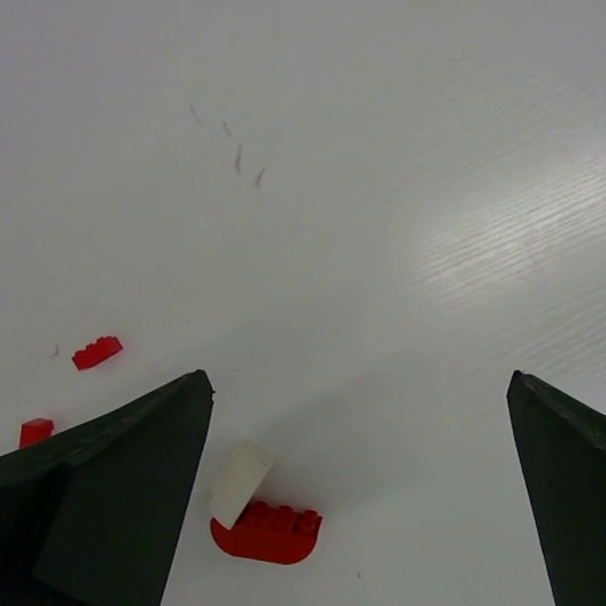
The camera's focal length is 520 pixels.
Query: Getting the small red plastic brick at <102, 348> to the lego at <271, 534> means moving it which way on screen, right or left? Format: JSON
Result: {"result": "right"}
Query: Toward the small whitish plastic brick at <250, 461>: must the small red plastic brick at <102, 348> shift left or right in the frame? Format: JSON
Result: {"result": "right"}
Query: Given the lego at <271, 534>, is the small red plastic brick at <102, 348> down or up from it in the picture? Format: JSON
Result: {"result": "up"}
Query: Looking at the picture, is the small whitish plastic brick at <250, 461> down or up from the small red plastic brick at <102, 348>? Just say which. Format: JSON
Result: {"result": "down"}
